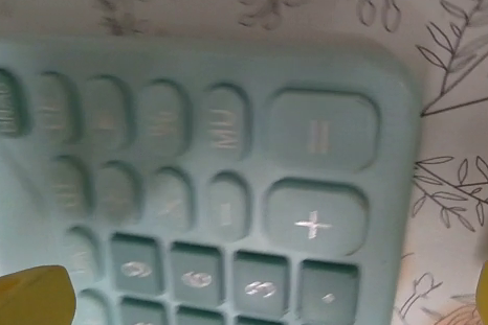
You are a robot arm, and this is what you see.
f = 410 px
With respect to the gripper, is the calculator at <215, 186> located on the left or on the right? Left.
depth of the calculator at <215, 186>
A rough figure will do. Approximately 10 centimeters.
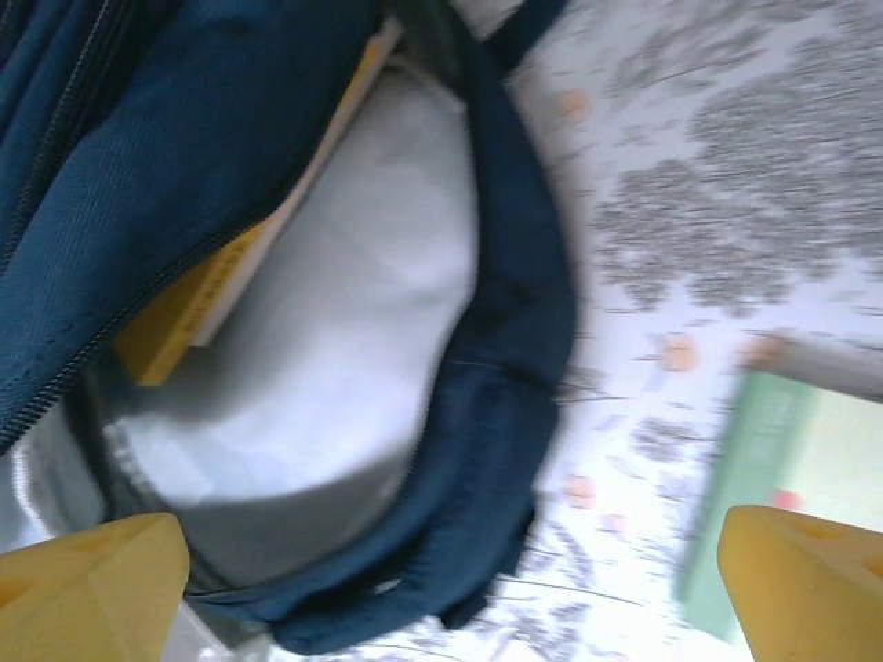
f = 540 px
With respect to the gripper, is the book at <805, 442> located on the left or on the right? Right.
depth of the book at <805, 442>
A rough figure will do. Approximately 17 centimeters.
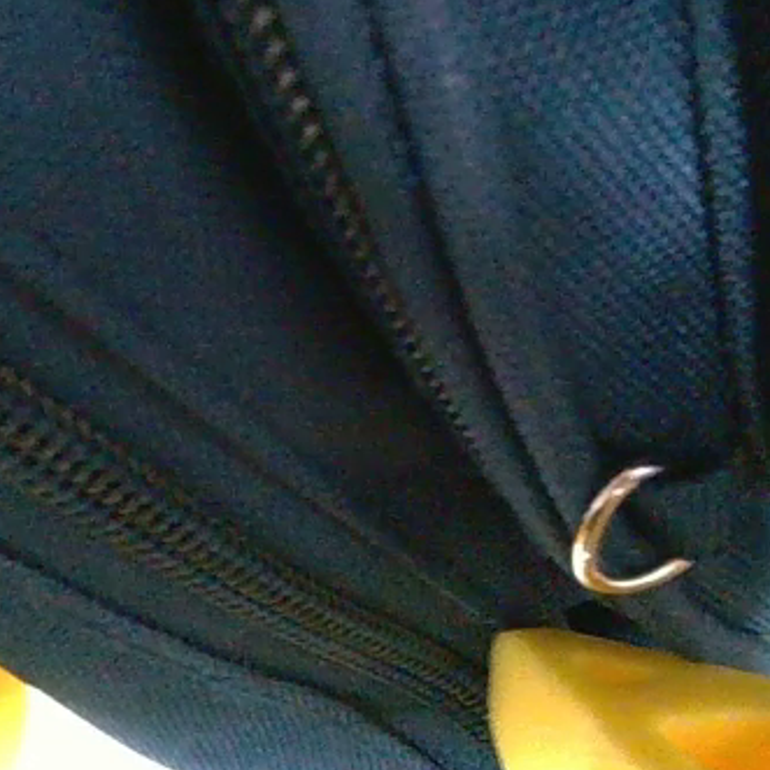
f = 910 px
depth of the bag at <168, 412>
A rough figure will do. Approximately 7 centimeters.
